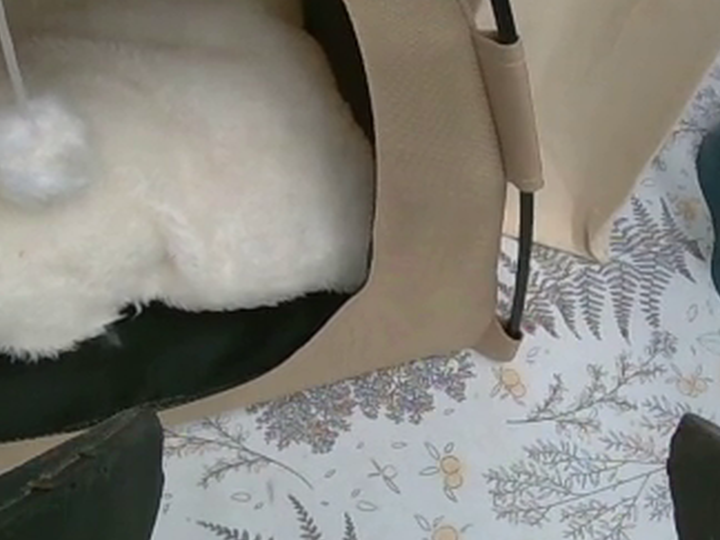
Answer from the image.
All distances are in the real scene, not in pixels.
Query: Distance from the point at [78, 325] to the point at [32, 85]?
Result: 10.0 cm
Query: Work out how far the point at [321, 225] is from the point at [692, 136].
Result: 31.0 cm
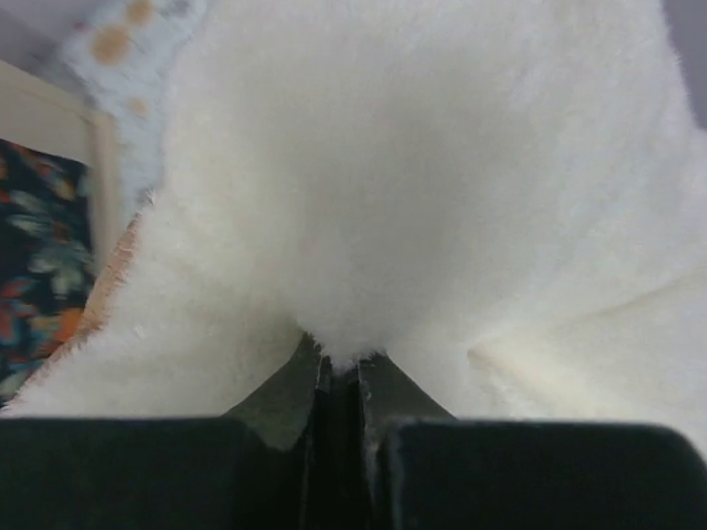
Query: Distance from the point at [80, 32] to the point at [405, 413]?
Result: 52.4 cm
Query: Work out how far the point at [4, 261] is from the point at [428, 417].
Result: 33.3 cm
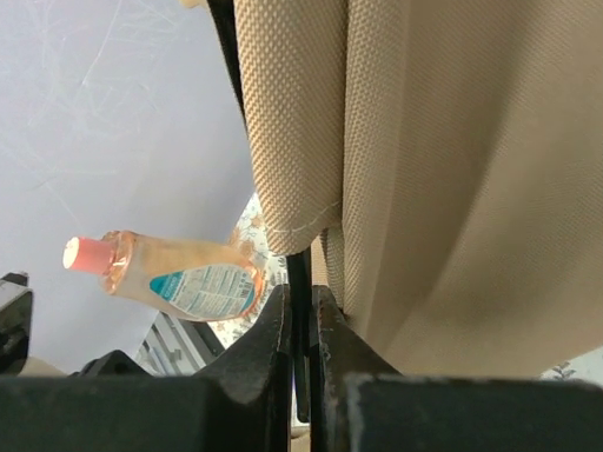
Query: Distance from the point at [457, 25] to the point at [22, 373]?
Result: 21.9 cm
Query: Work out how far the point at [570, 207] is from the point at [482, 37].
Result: 6.1 cm
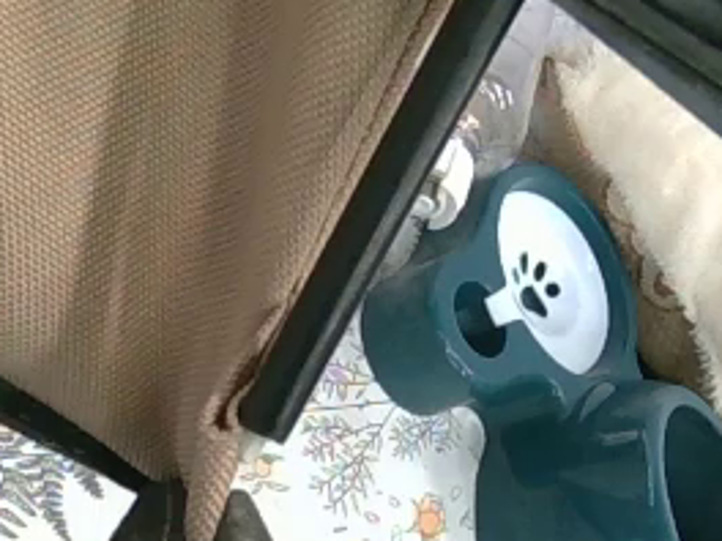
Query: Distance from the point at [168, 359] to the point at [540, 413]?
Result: 37.0 cm
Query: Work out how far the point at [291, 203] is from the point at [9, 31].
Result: 3.6 cm
